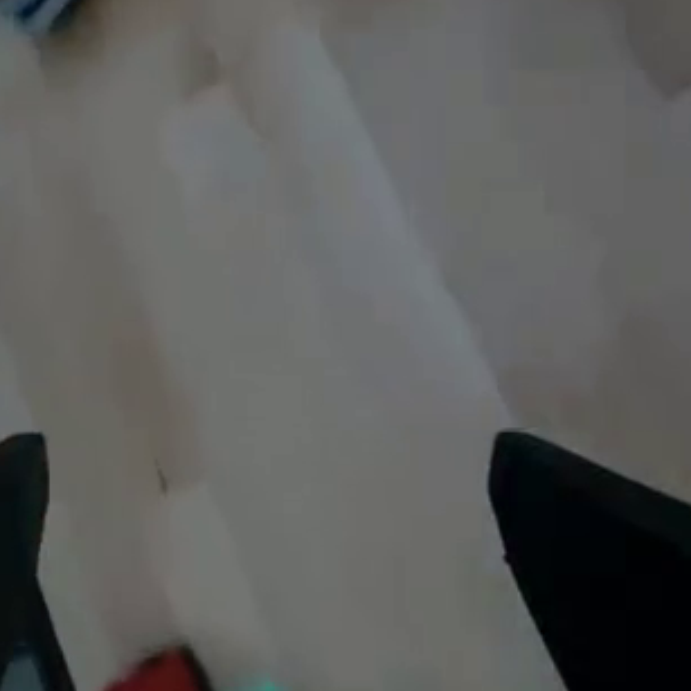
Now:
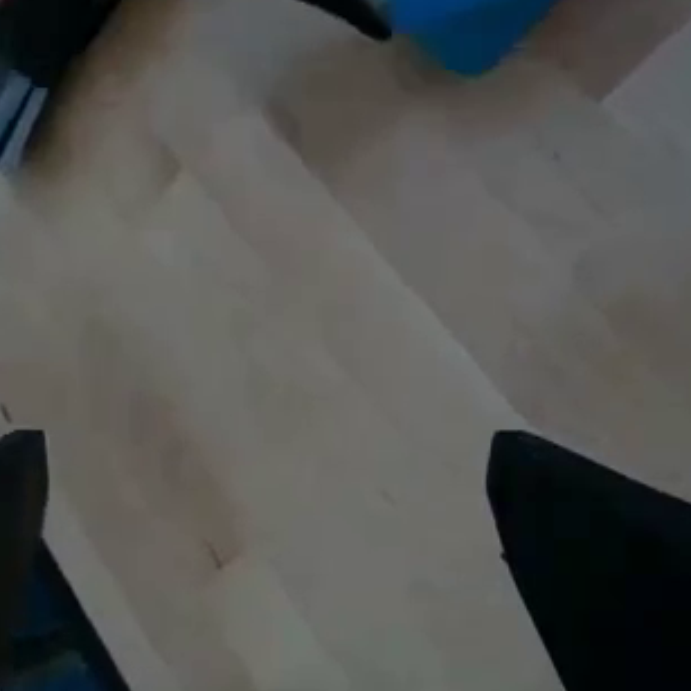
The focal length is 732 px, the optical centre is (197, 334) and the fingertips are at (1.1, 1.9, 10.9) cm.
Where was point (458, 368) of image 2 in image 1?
[450, 334]
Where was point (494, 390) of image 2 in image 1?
[482, 364]
